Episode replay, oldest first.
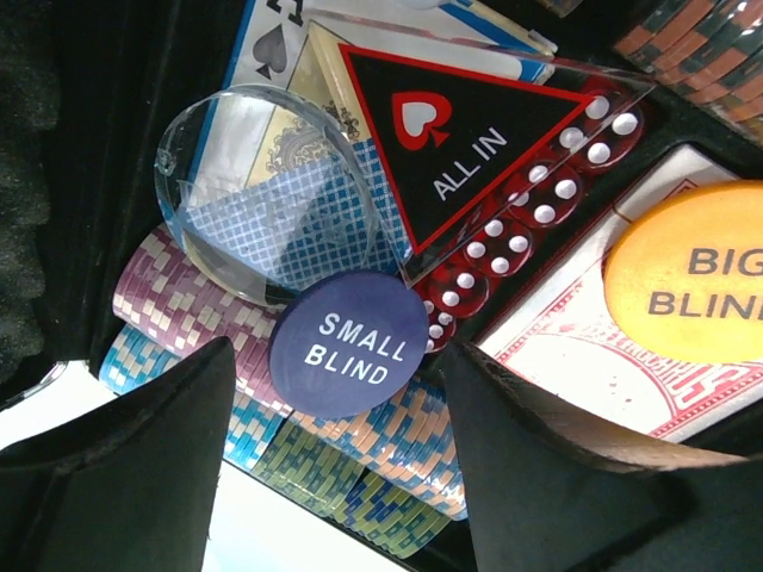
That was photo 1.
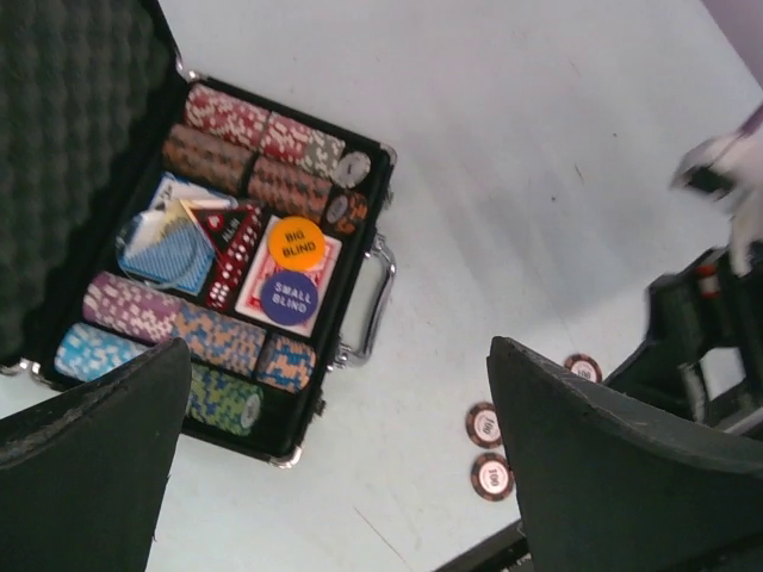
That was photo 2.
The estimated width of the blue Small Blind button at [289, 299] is 2 inches.
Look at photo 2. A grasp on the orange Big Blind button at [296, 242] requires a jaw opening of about 2 inches.
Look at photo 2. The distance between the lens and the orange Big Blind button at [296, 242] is 17 inches.
